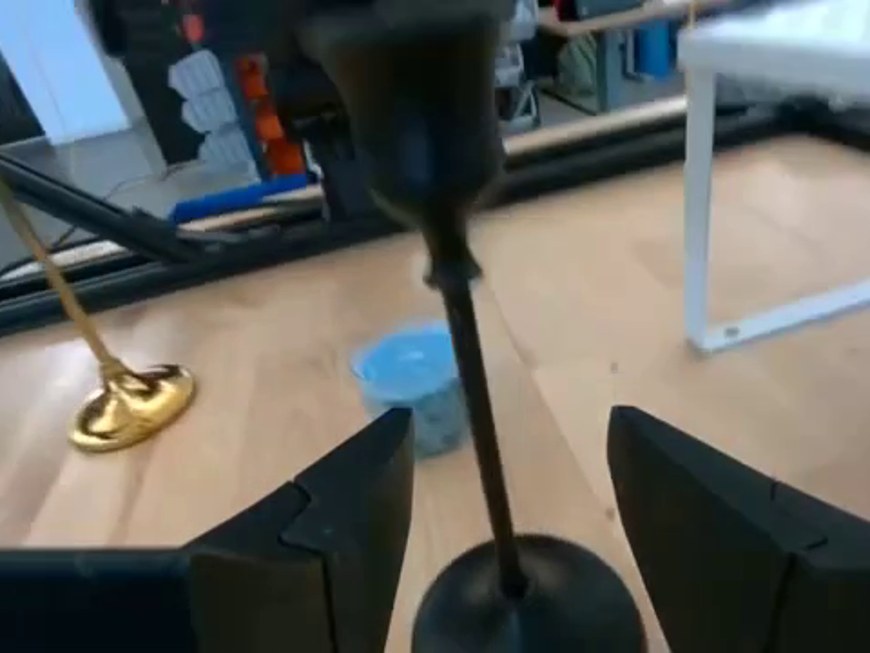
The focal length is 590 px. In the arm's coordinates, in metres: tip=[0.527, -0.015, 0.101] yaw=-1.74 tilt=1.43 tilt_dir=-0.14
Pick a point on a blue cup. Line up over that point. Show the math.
Blue cup: at (405, 369)
Spot straight below the gripper: below the image
Gap right in the image ≈ -0.043 m
Gap up in the image ≈ 0.117 m
Image right, in the arm's axes = (cos(yaw), sin(yaw)) = (cos(-1.74), sin(-1.74)) = (-0.168, -0.986)
Image up, in the arm's axes = (-sin(yaw), cos(yaw)) = (0.986, -0.168)
Move = gap right × image right + gap up × image up = -0.043 × (-0.168, -0.986) + 0.117 × (0.986, -0.168) = (0.123, 0.023) m
Target = tip + move = (0.527, -0.015) + (0.123, 0.023) = (0.650, 0.008) m
Distance to move = √(0.123² + 0.023²) = 0.125 m
Lined up before the move (within 0.02 m)? 0.125 ≥ 0.02, so no
